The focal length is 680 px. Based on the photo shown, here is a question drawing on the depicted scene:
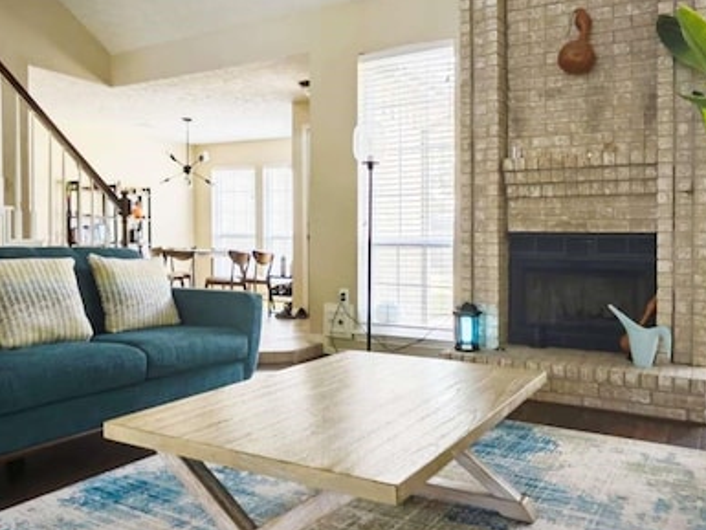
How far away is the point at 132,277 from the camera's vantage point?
335 centimetres

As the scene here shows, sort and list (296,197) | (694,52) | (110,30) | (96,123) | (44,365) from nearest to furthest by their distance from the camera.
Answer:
(44,365) → (694,52) → (110,30) → (296,197) → (96,123)

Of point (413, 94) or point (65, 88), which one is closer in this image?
point (413, 94)

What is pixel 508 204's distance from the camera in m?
4.13

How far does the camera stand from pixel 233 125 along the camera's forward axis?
26.7 ft

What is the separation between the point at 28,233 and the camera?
4313 millimetres

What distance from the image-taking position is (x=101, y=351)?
8.76 ft

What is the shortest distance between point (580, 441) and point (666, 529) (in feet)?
2.92

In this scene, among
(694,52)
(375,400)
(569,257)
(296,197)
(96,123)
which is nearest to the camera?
(375,400)

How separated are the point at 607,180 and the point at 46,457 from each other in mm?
3150

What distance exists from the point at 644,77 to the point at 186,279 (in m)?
6.48

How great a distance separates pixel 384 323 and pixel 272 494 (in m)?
2.42

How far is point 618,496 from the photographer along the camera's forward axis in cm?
233

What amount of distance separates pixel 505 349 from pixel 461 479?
1715mm

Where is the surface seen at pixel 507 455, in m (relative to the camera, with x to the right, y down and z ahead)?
(0.61, 0.77, 2.74)

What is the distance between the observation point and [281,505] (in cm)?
225

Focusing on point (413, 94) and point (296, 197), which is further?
point (296, 197)

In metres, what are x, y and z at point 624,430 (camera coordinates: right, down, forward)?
(1.25, 0.77, 3.20)

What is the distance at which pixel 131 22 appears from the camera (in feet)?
17.3

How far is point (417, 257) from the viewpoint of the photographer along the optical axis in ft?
15.0

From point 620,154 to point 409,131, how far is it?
4.46 feet

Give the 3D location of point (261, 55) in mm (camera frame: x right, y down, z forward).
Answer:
(-696, -1578, 5076)

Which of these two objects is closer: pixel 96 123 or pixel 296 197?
pixel 296 197
